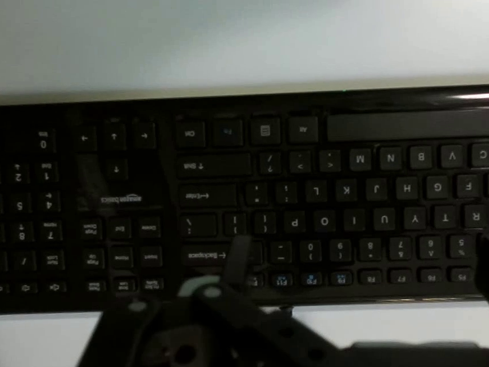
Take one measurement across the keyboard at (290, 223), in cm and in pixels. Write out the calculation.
True size ≈ 13.5 cm
Edge pixels: (287, 94), (293, 304)
Size in the image = √((293 − 287)² + (304 − 94)²) = 210 px
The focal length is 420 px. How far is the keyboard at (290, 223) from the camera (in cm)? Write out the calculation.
Distance from the camera = focal length × true size / size in the image = 420 × 13.5 / 210 = 27.0 cm
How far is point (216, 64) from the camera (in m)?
0.274
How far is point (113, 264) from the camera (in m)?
0.271
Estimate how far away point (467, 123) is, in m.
0.258
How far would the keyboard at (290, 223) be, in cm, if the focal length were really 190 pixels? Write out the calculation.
Distance from the camera = focal length × true size / size in the image = 190 × 13.5 / 210 = 12.2 cm
